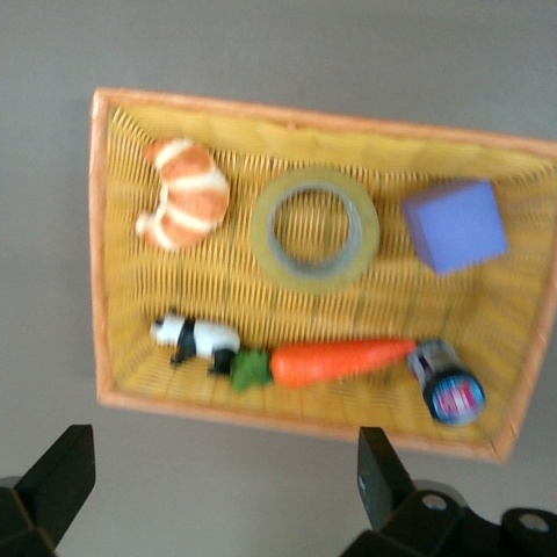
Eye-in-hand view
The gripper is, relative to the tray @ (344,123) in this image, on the left.
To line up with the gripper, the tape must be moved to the left in this image.
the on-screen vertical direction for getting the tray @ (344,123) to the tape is down
